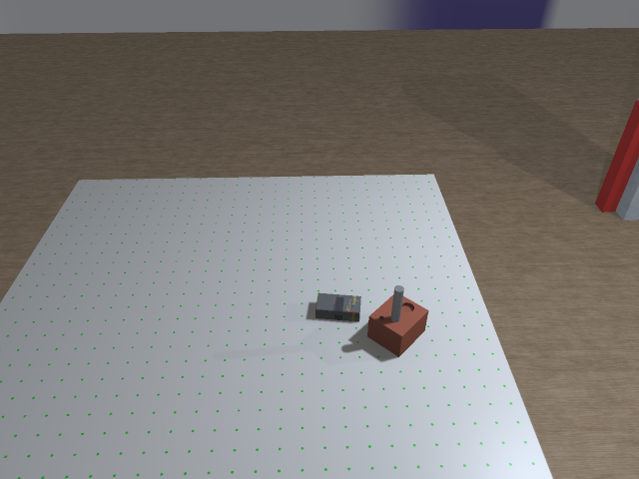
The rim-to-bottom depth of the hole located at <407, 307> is 0.006m.
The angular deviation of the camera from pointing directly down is 52°.
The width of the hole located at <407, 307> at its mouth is 0.019m.
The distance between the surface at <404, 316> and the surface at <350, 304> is 0.090m.
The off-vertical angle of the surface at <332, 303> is 90°.
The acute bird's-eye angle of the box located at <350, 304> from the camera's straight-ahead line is 84°.
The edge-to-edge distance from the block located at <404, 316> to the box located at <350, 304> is 0.026m.
